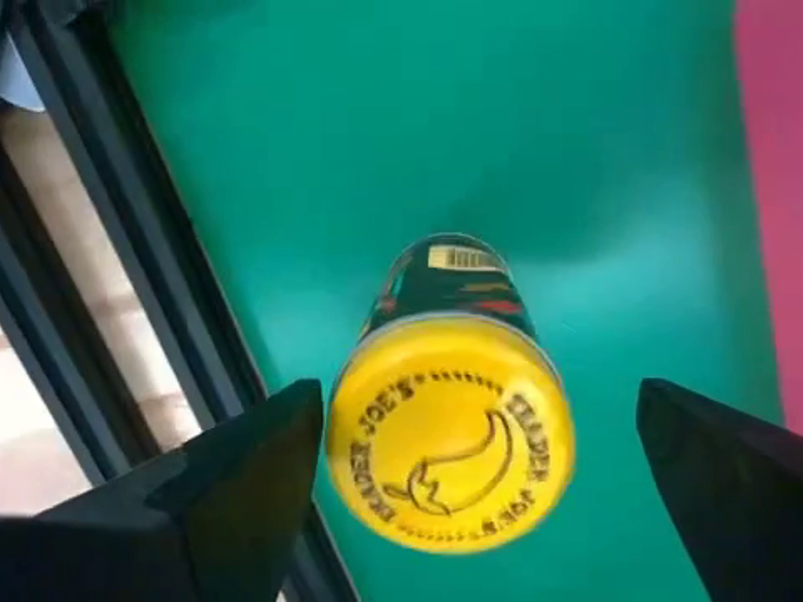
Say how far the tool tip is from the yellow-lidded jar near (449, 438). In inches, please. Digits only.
0.5

